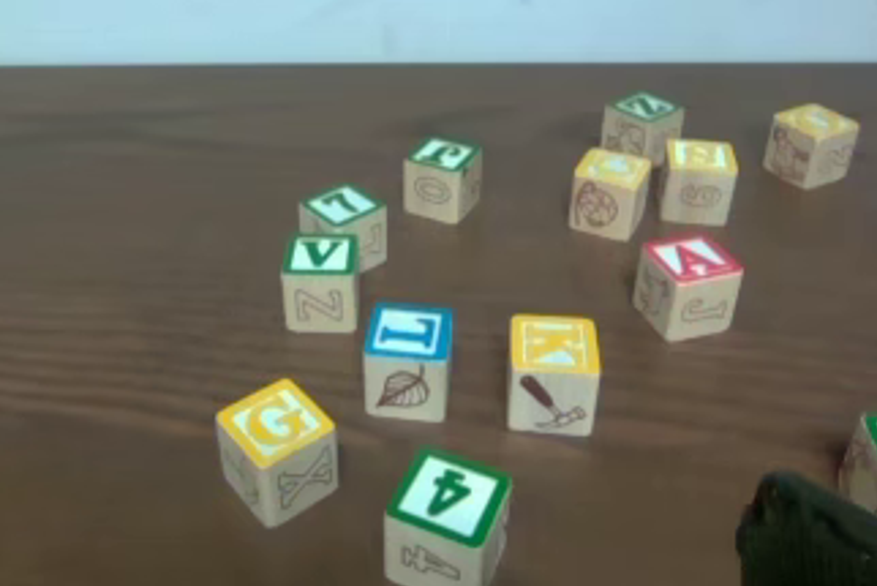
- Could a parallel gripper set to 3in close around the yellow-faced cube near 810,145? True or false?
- true
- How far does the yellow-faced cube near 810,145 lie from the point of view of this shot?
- approx. 436mm
